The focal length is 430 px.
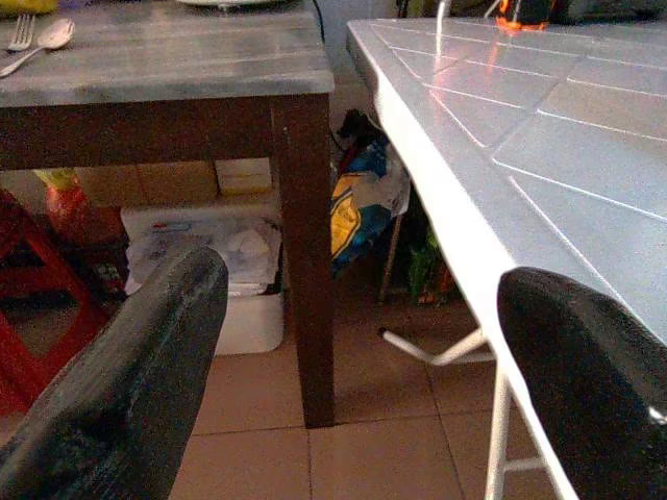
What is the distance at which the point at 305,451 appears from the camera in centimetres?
82.9

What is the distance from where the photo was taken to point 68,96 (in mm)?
381

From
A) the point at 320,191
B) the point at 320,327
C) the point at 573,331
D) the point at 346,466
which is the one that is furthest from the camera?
the point at 346,466

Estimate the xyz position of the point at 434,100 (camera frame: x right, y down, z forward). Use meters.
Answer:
(0.077, -0.118, 0.330)

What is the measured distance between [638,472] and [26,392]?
109.3cm

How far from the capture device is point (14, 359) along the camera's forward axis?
0.809 metres

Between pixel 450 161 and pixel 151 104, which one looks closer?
pixel 450 161

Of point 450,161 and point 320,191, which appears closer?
point 450,161

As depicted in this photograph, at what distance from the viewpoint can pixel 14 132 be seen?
1.330 feet

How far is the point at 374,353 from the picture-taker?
3.294 feet

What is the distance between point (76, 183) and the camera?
0.976 metres

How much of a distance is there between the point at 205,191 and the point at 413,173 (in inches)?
30.09

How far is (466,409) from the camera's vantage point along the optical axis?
89.9 cm

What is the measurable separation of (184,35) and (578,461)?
1.914 feet

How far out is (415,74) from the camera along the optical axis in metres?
0.388

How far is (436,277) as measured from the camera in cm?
101.6

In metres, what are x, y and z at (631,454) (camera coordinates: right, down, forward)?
(0.043, 0.030, 0.061)

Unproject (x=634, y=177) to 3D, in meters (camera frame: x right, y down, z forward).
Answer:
(0.163, -0.039, 0.227)

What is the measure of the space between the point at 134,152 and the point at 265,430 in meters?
0.638

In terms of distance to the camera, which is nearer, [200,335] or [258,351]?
[200,335]

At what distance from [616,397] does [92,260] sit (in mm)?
1200

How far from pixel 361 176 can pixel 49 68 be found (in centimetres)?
53.5

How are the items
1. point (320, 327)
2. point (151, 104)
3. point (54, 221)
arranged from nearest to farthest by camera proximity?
point (151, 104) → point (320, 327) → point (54, 221)
